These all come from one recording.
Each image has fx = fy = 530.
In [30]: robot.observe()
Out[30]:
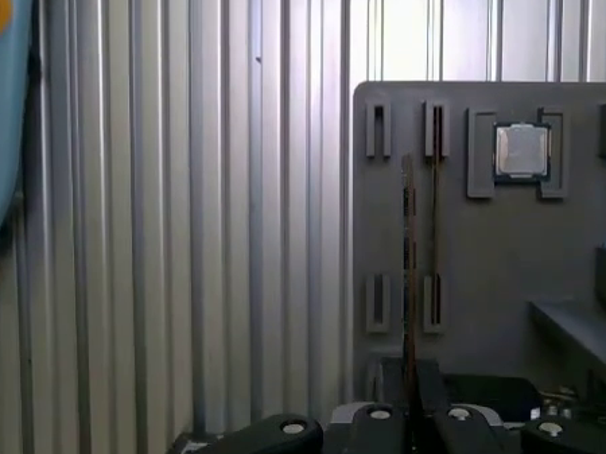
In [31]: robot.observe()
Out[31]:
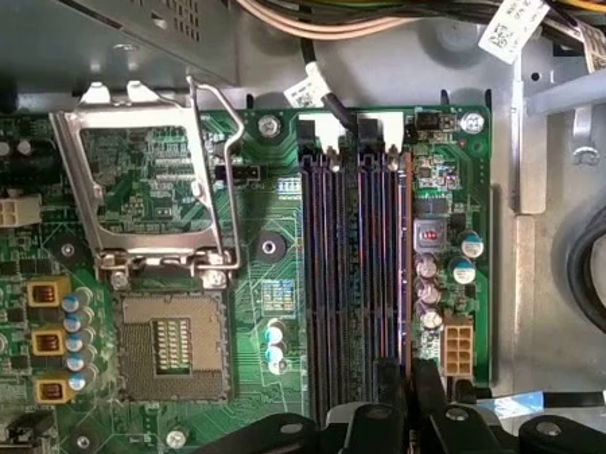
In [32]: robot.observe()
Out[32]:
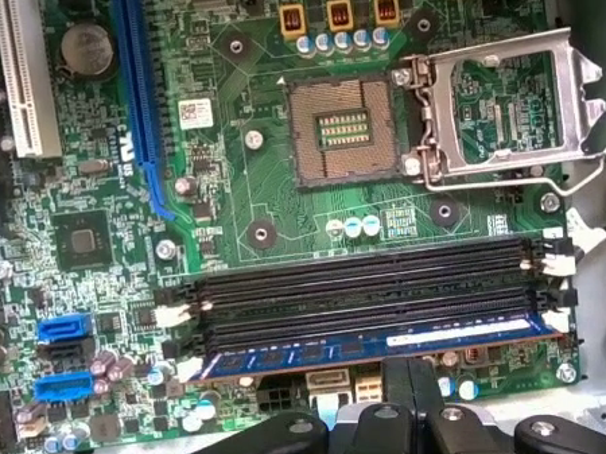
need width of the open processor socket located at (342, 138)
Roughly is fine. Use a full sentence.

The real width of the open processor socket located at (342, 138) is roughly 4 centimeters.

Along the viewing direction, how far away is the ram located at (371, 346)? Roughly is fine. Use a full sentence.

The estimated depth of the ram located at (371, 346) from the camera is 20 centimeters.

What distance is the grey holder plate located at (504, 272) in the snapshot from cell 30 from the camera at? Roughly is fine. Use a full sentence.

Relative to the camera, the grey holder plate located at (504, 272) in the snapshot from cell 30 sits at a depth of 35 centimeters.

